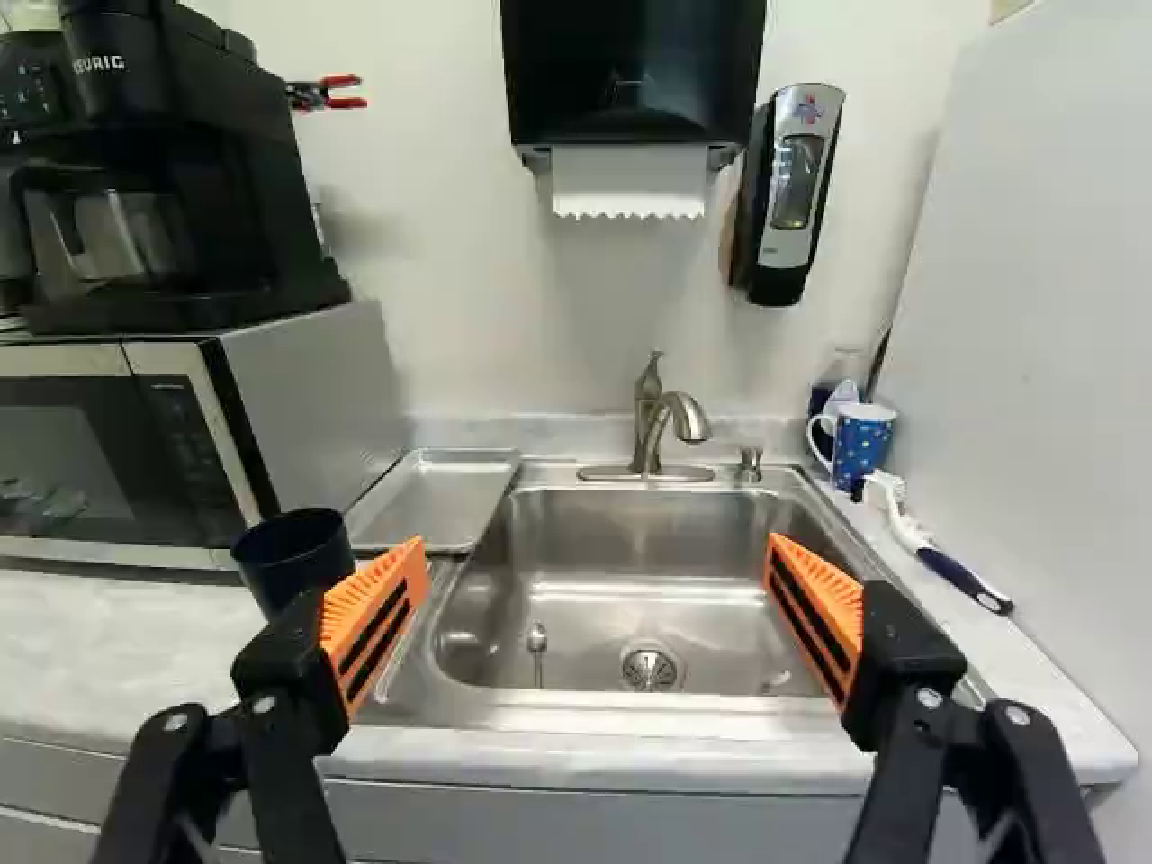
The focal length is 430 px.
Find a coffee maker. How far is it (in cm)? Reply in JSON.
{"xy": [150, 153], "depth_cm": 46.9}
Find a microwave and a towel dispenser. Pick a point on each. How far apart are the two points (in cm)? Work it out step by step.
Microwave: pixel (150, 445), depth ≈ 47.9 cm
Towel dispenser: pixel (598, 71), depth ≈ 48.6 cm
Gap across the image ≈ 66.5 cm
Depth gap = 48.6 - 47.9 = 0.7 cm
Total distance = √(gap across the image² + depth gap²) = √(66.5² + 0.7²) = 66.5 cm
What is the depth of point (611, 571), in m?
0.843
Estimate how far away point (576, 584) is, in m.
0.835
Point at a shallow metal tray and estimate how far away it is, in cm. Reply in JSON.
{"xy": [441, 495], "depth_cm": 77.2}
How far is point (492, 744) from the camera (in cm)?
38.7
